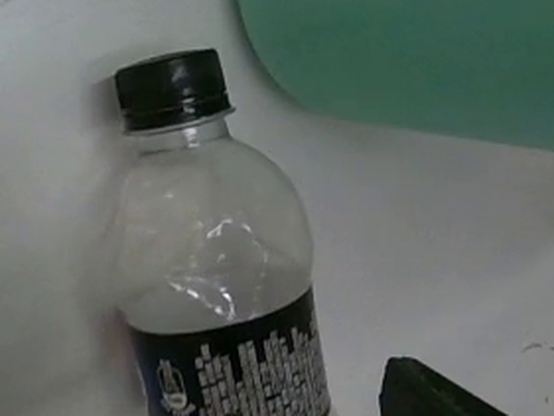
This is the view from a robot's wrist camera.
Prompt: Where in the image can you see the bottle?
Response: <225, 347>

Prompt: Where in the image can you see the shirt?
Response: I'd need a view that shows the shirt, and this one doesn't.

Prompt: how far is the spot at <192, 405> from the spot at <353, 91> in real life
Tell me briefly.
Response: Approximately 10.2 centimetres.

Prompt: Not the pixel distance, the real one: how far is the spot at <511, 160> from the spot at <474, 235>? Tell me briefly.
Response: Straight line: 3.8 centimetres.

